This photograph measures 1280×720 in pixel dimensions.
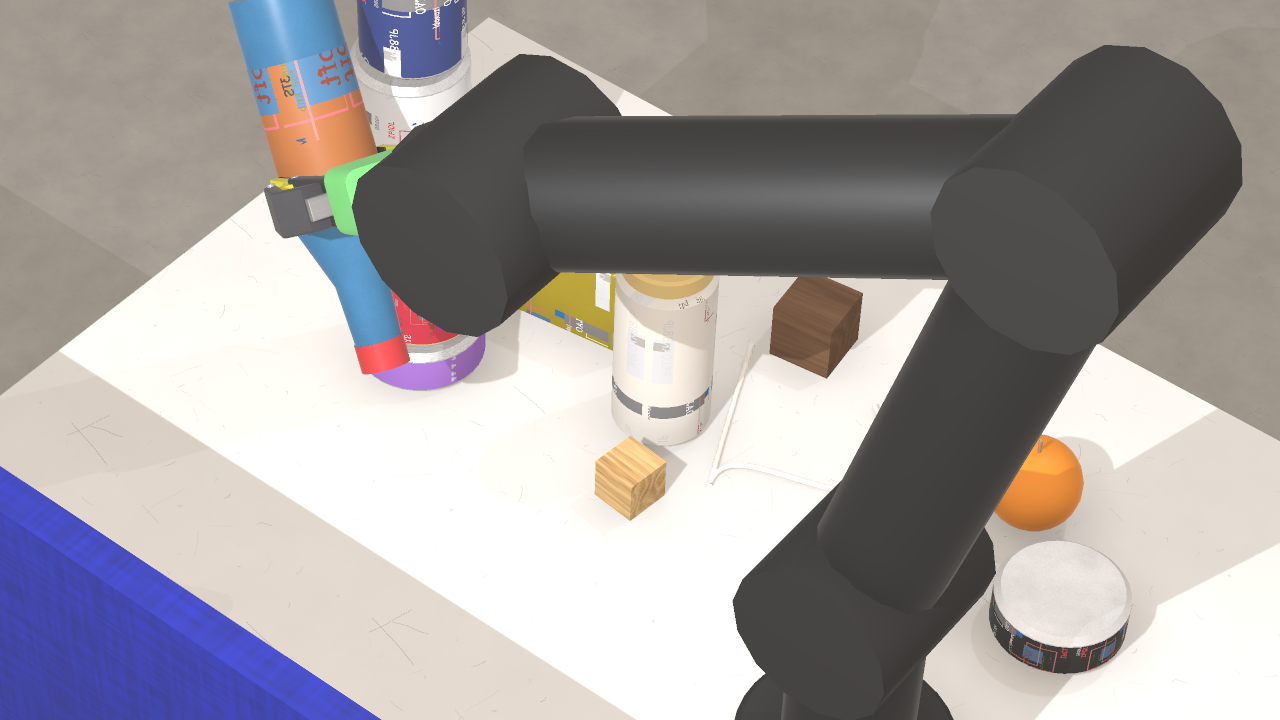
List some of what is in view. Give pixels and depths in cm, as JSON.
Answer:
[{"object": "block", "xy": [816, 324], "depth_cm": 208.2}, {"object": "bottle", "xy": [319, 141], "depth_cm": 183.1}]

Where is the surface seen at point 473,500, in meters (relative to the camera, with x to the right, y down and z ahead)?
(-0.106, 0.090, 2.025)

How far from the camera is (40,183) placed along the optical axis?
331.2 centimetres

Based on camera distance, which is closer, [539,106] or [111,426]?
[539,106]

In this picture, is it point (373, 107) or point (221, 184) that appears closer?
point (373, 107)

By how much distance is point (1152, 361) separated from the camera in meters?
3.180

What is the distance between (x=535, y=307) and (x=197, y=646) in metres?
0.736

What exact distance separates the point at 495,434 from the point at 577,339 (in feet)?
0.335

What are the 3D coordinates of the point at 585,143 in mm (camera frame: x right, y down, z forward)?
(-27, -106, 1557)

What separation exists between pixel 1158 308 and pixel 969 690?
1367 millimetres

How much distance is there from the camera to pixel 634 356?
200.4cm

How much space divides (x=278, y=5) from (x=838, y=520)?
17.44 inches

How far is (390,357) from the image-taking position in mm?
1873

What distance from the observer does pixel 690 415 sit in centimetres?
204.2

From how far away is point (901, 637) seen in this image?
1.709m

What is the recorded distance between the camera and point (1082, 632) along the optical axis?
1.919 metres

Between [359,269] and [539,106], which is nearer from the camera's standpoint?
[539,106]

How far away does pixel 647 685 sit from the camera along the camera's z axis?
1925 mm
